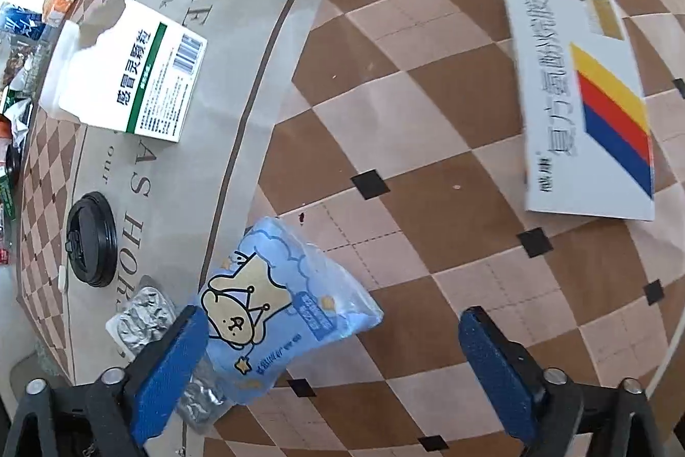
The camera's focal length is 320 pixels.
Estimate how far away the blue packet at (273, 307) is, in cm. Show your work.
Physical span ~ 5.4 cm
Opposite edges: (237, 247), (303, 355)
Apparent span = sqrt((303 - 237)**2 + (355 - 247)**2) = 127 px
Distance from the camera = focal length * physical span / apparent span = 320 * 5.4 / 127 = 13.6 cm
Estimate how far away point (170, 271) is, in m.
0.201
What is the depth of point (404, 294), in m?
0.146
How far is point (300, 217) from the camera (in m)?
0.164
